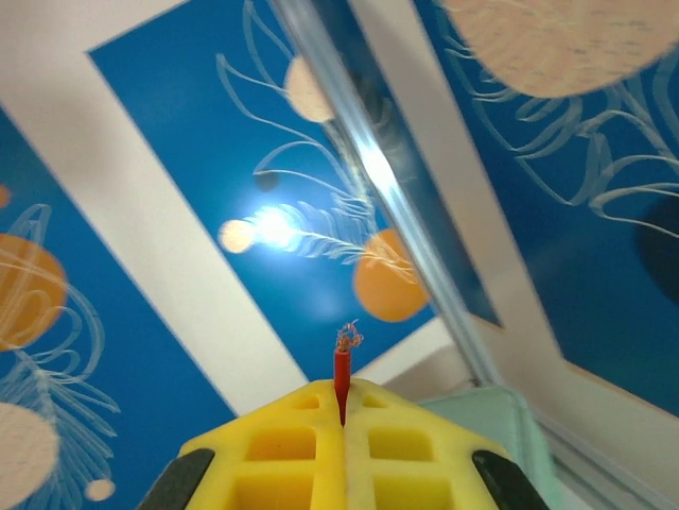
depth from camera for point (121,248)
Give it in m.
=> ~0.589 meters
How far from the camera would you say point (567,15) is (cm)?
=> ~26.5 centimeters
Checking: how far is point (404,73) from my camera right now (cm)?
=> ~47.1 centimeters
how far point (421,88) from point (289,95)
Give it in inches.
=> ~9.2 inches
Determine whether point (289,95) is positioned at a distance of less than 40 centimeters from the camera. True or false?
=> False
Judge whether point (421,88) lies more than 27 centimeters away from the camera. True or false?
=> True
